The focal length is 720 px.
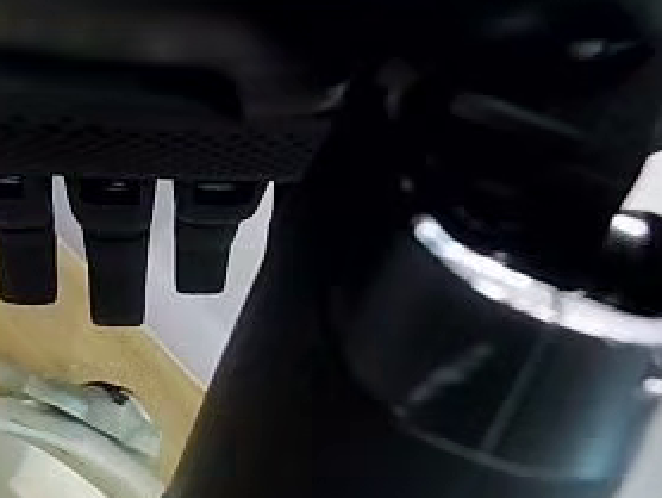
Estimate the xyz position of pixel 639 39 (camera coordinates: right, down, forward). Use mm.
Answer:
(23, -16, 64)

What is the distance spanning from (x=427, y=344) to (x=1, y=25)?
3.9 centimetres

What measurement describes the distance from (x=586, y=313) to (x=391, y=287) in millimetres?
14

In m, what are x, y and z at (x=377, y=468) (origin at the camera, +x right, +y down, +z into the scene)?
(0.004, 0.018, 0.059)

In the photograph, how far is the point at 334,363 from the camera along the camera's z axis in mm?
59

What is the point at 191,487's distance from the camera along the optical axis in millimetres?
73

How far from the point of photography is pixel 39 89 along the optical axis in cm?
5.8

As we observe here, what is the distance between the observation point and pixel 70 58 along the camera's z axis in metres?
0.054

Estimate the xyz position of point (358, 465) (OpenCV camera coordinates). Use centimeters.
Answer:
(0.2, 1.8, 5.9)

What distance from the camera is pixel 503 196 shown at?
64 millimetres

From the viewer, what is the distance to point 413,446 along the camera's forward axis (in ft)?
0.189

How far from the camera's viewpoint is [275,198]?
0.327 feet

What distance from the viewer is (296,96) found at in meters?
0.065

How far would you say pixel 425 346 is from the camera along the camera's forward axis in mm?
56
